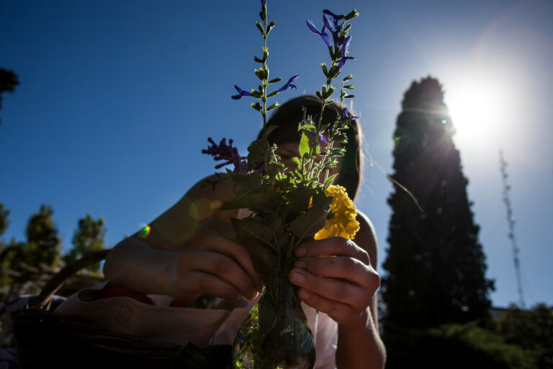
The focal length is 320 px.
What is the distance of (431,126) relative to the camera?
583 inches

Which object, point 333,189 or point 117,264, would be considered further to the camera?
point 117,264

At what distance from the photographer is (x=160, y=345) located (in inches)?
43.3

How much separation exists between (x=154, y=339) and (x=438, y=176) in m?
14.9

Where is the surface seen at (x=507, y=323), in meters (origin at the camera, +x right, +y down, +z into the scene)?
(7.74, 4.66, 10.57)

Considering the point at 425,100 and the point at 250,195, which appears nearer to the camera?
the point at 250,195

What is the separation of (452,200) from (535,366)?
808 cm

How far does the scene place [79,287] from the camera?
8.98 ft

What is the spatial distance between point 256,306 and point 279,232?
0.23 meters

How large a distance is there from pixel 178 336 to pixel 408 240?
13141 millimetres

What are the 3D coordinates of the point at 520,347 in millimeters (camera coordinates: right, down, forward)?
(6494, 4333, 8398)

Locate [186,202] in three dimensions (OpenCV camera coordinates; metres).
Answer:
(-0.55, 0.11, 1.95)

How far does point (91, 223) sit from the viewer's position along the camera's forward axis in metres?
25.5

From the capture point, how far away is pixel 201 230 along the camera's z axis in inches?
41.5

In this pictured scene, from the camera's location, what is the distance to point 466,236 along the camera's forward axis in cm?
1313

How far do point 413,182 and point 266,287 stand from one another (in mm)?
14379

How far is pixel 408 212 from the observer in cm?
1329

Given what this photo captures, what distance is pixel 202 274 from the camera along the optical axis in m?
0.99

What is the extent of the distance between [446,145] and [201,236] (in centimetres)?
1570

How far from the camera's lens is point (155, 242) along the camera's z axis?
173cm

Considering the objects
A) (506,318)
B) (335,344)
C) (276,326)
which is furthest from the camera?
(506,318)

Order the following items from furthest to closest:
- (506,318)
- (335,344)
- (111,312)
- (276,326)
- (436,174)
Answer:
(436,174) → (506,318) → (335,344) → (111,312) → (276,326)

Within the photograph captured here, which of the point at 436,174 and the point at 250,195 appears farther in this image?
the point at 436,174
